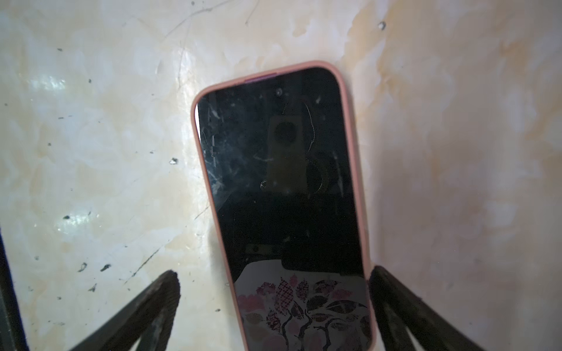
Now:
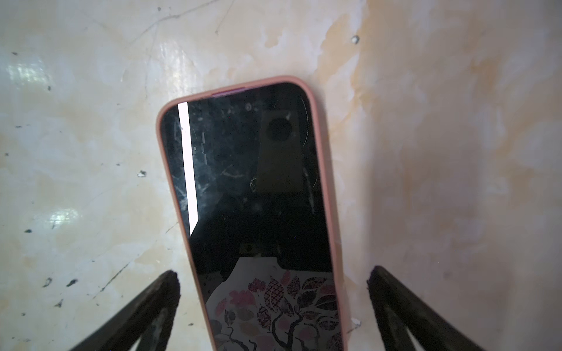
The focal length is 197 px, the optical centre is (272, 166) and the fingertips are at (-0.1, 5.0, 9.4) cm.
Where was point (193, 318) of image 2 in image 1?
[220, 304]
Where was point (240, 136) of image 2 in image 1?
[271, 121]
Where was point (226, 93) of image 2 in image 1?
[258, 79]
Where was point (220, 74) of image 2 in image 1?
[249, 63]
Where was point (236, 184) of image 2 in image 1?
[266, 168]
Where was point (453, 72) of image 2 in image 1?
[481, 55]
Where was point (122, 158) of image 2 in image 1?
[155, 146]
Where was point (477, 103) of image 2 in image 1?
[505, 86]
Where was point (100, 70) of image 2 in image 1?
[137, 62]
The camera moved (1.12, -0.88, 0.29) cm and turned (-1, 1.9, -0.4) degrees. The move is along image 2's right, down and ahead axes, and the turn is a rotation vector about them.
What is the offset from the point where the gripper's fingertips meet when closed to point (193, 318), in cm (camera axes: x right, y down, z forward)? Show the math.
In image 1: (220, 304)
Lens distortion: small
With the camera's turn undone = (220, 304) rotated by (1, -1.9, 0.4) degrees = (213, 300)
Parallax in x = 213 − 193 = 20 px
Pixels from centre = 213 − 272 = -59 px
Depth = (focal length × move right − pixels from centre × move ahead) ÷ parallax = (197 × 1.12 − (-59) × 0.29) ÷ 20 = (220.64 − (-17.11)) ÷ 20 = 237.75 ÷ 20 = 11.9 cm
Right of the camera ≈ -4.8 cm
Down from the camera ≈ 8.6 cm
From the fingertips = (right, down, depth) − fingertips = (-4.8, 8.6, 11.9) − (-0.1, 5.0, 9.4) = (-4.7, 3.6, 2.5) cm
Would the fingertips close on that exact spot? no
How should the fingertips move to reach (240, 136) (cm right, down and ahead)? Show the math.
In image 1: (271, 121)
Lens distortion: small
With the camera's turn undone = (271, 121) rotated by (1, -1.9, 0.4) degrees = (265, 117)
Parallax in x = 265 − 240 = 25 px
Pixels from centre = 265 − 272 = -7 px
Depth = (focal length × move right − pixels from centre × move ahead) ÷ parallax = (197 × 1.12 − (-7) × 0.29) ÷ 25 = (220.64 − (-2.03)) ÷ 25 = 222.67 ÷ 25 = 8.9 cm
Right of the camera = (x − centre x) × depth ÷ focal length = (240 − 272) × 8.9 ÷ 197 = -1.4 cm
Down from the camera = (y − centre y) × depth ÷ focal length = (136 − 166) × 8.9 ÷ 197 = -1.4 cm
From the fingertips = (right, down, depth) − fingertips = (-1.4, -1.4, 8.9) − (-0.1, 5.0, 9.4) = (-1.3, -6.4, -0.5) cm
Would the fingertips close on that exact spot? no
